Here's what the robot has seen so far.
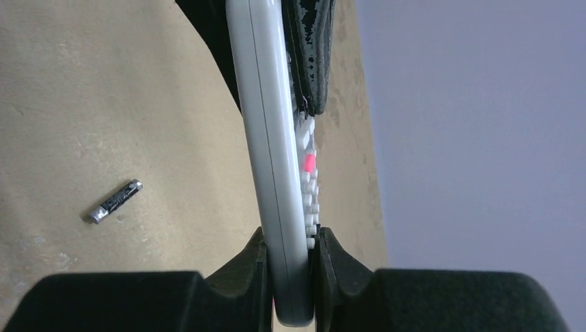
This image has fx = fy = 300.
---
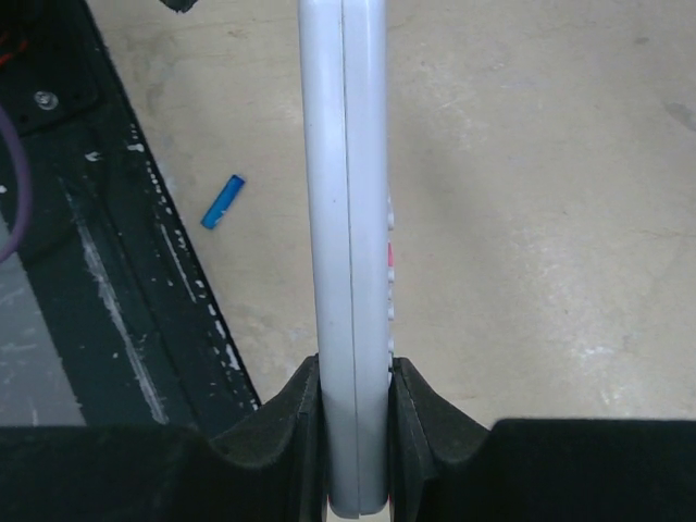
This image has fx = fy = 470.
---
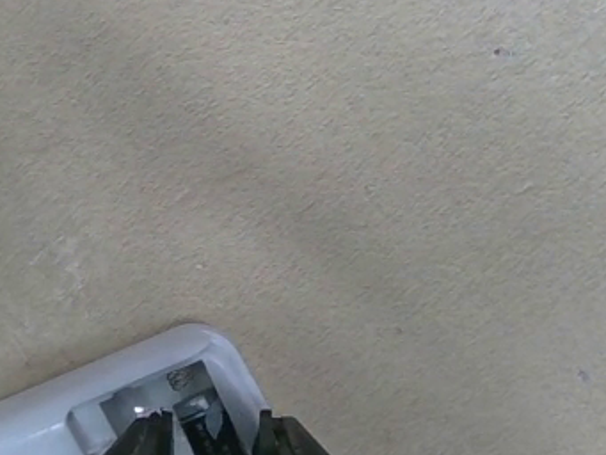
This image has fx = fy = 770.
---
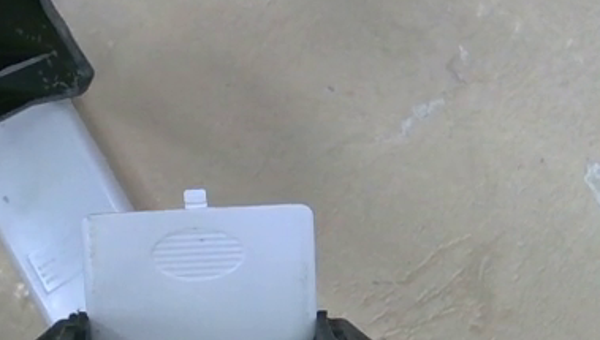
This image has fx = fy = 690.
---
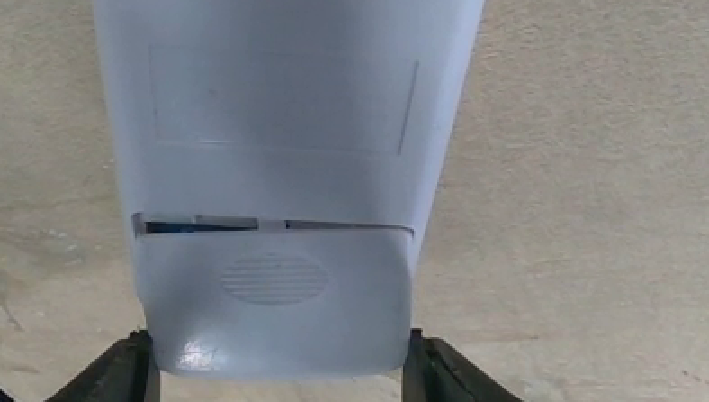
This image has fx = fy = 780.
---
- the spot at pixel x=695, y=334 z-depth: 7.6 inches.
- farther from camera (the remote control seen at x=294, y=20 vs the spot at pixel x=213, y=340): The spot at pixel x=213, y=340.
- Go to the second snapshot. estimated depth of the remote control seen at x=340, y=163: 3.6 inches.
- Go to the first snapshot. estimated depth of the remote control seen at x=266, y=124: 3.6 inches.
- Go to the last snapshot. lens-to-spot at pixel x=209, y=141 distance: 4.4 inches.
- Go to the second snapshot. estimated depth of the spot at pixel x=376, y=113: 3.6 inches.
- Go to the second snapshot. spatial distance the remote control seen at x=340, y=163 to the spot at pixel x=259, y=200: 10.3 inches.
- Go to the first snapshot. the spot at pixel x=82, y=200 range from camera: 8.4 inches.
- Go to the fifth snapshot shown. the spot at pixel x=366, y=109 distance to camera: 4.4 inches.
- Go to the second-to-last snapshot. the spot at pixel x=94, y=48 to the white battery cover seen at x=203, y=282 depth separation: 6.1 inches.
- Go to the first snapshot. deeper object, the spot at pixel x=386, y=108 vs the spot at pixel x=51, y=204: The spot at pixel x=386, y=108.
